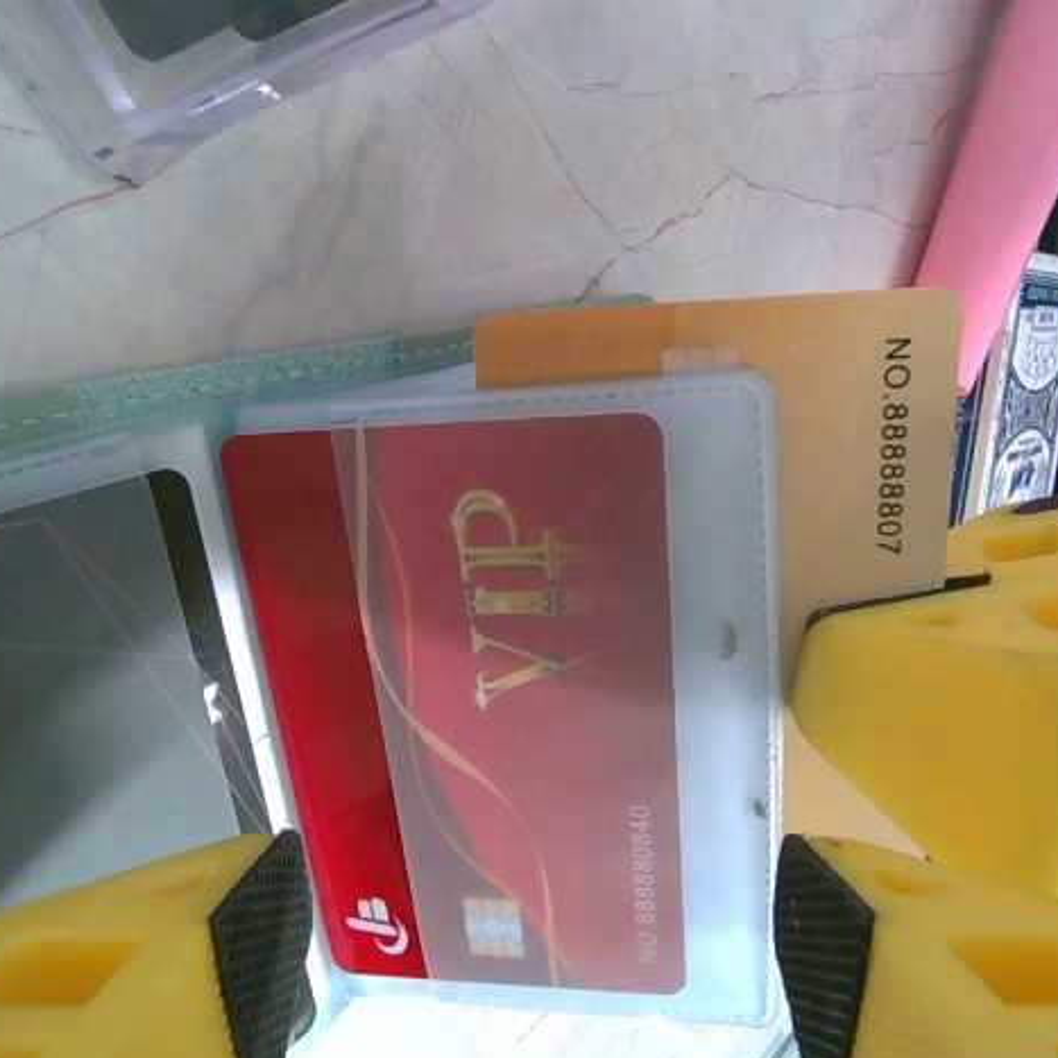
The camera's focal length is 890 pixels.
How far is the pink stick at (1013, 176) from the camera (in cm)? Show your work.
Physical size: about 2.6 cm
Edge pixels: (960, 152), (1057, 196)
Size in the image = sqrt((1057 - 960)^2 + (196 - 152)^2) = 107 px
Depth = focal length * physical size / size in the image = 890 * 2.6 / 107 = 21.6 cm
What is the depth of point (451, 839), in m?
0.12
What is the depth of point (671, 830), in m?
0.11
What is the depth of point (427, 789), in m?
0.12
